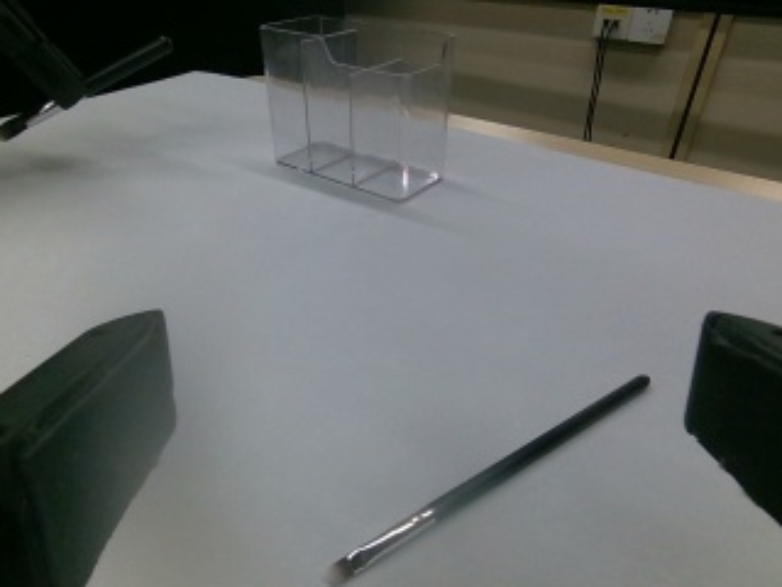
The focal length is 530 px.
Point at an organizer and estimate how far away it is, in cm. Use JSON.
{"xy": [358, 74], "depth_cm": 33.3}
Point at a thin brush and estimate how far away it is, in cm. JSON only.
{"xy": [477, 487], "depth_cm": 18.3}
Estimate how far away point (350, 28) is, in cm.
38.9
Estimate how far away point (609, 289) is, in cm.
28.3
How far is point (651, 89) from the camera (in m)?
1.326
